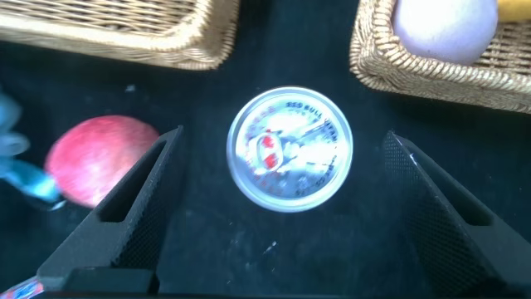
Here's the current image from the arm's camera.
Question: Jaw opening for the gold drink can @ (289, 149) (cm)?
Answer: 6 cm

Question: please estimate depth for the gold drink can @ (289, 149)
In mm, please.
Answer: 130 mm

